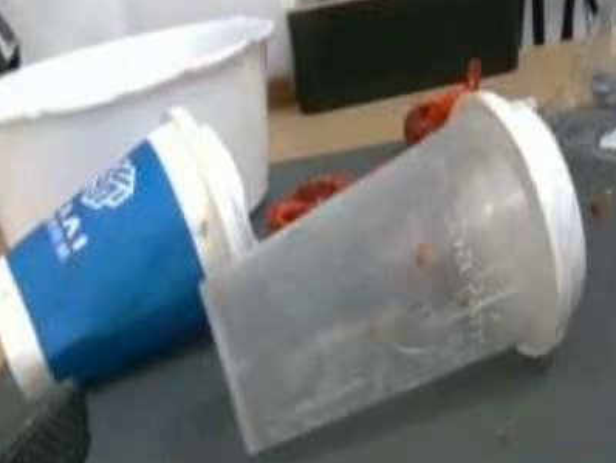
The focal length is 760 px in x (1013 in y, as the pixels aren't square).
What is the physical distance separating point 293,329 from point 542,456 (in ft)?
0.329

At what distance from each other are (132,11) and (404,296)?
0.628 meters

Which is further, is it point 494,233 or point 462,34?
point 462,34

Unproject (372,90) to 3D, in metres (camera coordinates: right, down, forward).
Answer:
(0.065, -0.104, 0.763)

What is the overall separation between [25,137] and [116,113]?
57 millimetres

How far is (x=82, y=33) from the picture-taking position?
34.19 inches

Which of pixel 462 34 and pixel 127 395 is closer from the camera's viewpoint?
pixel 127 395

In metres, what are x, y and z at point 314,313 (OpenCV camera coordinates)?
(0.003, 0.024, 0.287)

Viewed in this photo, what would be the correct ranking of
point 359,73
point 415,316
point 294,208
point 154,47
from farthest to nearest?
point 359,73 → point 154,47 → point 294,208 → point 415,316

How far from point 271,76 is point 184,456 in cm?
55.1

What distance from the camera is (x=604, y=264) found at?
392 millimetres

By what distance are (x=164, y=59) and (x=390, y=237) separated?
0.394m

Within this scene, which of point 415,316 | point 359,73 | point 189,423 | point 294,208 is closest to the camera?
point 415,316

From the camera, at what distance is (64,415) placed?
0.375 feet

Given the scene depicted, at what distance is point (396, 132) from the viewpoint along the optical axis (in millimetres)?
658

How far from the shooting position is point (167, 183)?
37.0cm

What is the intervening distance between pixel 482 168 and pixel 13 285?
0.222m

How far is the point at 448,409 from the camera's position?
310mm

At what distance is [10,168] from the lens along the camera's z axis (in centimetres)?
47.0

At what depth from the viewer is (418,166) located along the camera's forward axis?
30.8 cm

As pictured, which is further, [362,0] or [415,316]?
[362,0]

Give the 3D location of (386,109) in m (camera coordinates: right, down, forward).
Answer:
(0.076, -0.087, 0.734)

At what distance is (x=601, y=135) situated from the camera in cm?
53.7
